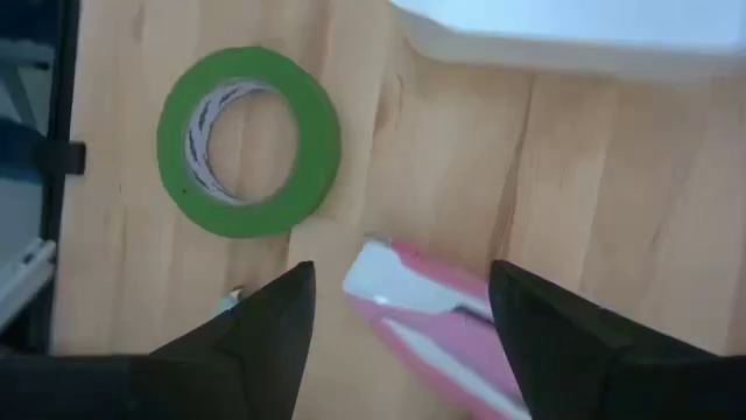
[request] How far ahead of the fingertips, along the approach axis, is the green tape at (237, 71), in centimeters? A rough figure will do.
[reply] 15 centimeters
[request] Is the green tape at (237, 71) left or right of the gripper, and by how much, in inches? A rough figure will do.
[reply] 4 inches to the left
